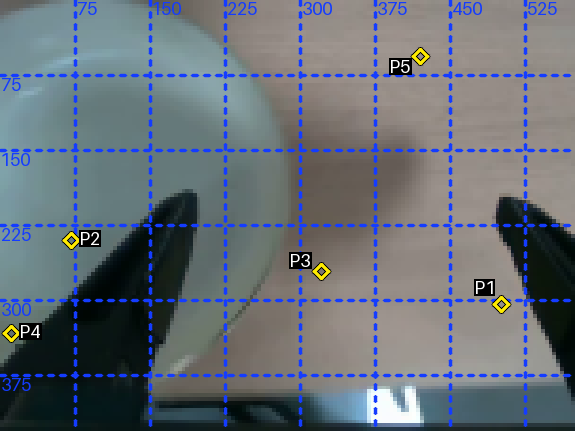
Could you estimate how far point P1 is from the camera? 17.1 cm
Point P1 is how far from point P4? 20.9 cm
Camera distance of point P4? 16.6 cm
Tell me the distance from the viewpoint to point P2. 17.9 cm
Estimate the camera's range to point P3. 17.6 cm
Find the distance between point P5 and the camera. 18.7 cm
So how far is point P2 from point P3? 11.1 cm
